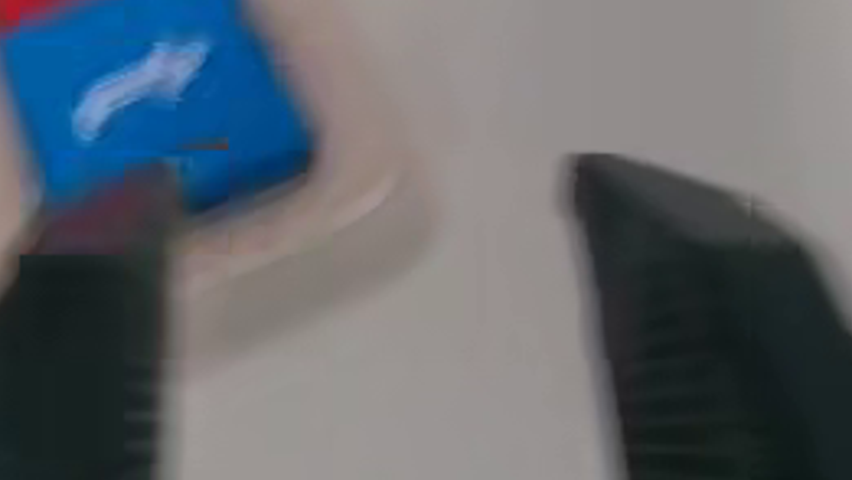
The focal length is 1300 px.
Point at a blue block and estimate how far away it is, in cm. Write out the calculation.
Pixel: (155, 66)
Endpoints: (33, 154), (266, 52)
Size in the image = sqrt((266 - 33)^2 + (154 - 52)^2) = 254 px
True size ≈ 3.0 cm
Distance = focal length * true size / size in the image = 1300 * 3.0 / 254 = 15.4 cm
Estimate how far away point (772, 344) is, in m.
0.07
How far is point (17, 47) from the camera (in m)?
0.16
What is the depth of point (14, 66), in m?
0.16
